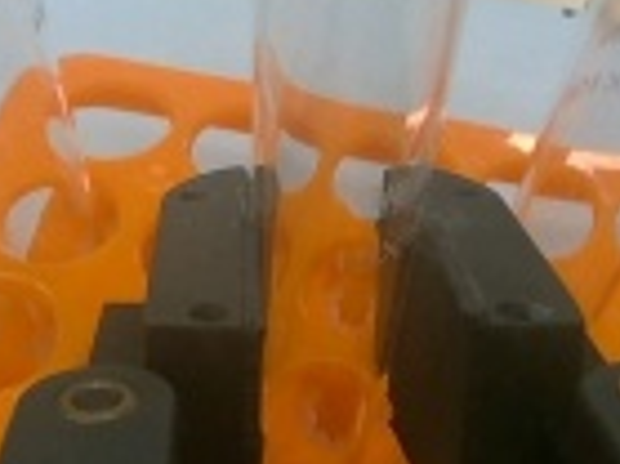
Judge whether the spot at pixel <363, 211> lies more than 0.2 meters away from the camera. no
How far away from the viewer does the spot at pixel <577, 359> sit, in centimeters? around 7.8 centimeters
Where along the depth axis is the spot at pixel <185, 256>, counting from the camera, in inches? around 3.3 inches
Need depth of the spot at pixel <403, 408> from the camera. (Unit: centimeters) around 9.2 centimeters
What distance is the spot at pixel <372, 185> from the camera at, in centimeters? around 7.8 centimeters
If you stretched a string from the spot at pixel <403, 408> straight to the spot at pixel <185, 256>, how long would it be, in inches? around 1.0 inches
